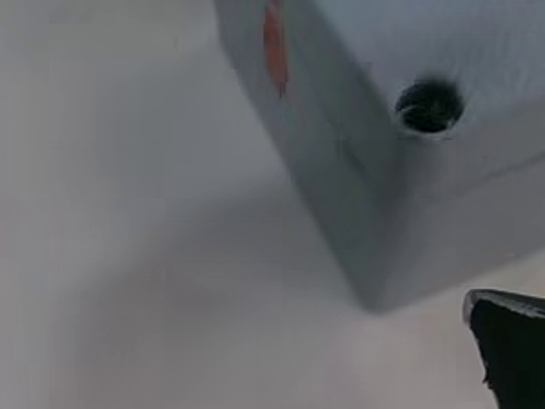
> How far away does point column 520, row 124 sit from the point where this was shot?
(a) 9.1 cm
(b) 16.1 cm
a
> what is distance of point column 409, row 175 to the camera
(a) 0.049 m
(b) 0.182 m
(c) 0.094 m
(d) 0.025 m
c
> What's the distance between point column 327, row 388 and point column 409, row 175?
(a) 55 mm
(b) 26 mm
a
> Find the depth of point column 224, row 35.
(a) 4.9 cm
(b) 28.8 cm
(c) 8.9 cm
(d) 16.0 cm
d
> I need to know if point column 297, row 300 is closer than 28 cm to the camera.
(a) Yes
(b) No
a
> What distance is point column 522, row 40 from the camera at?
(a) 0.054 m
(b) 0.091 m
b
